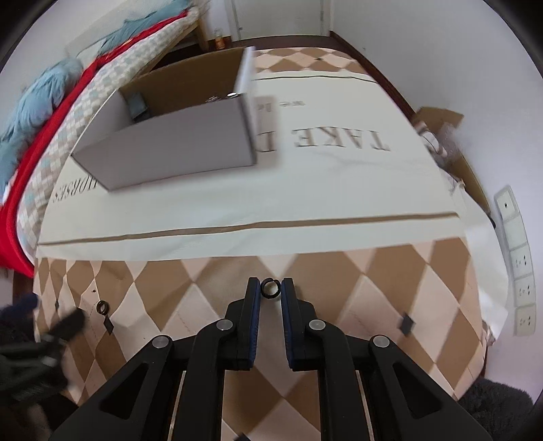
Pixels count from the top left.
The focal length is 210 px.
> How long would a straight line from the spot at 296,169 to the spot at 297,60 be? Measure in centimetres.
Roughly 24.8 centimetres
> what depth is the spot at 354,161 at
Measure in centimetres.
Roughly 17.1 centimetres
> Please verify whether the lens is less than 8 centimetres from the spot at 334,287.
No
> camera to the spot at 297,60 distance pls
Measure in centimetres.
Roughly 25.9 centimetres
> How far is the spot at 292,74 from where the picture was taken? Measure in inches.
Roughly 9.4 inches
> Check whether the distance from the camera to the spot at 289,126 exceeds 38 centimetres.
No
